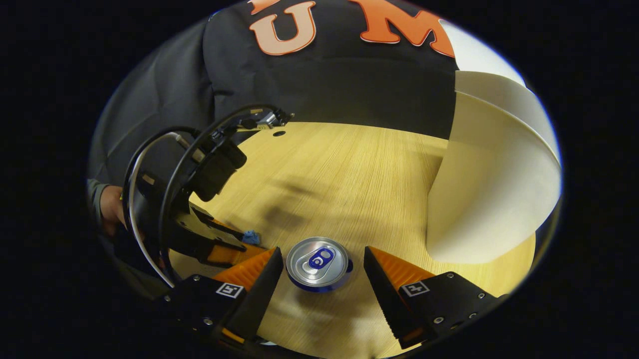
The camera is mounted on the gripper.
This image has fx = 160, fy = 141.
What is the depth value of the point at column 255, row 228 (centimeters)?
Roughly 31 centimeters from the viewpoint.
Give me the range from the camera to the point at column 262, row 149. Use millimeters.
About 523 millimeters.
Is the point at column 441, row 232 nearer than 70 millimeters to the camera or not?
nope
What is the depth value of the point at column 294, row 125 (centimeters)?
I'd estimate 61 centimeters.
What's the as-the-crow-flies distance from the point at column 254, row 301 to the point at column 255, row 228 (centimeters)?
I get 25 centimeters.
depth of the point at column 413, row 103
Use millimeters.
The camera is 379 millimeters from the point at column 413, row 103.
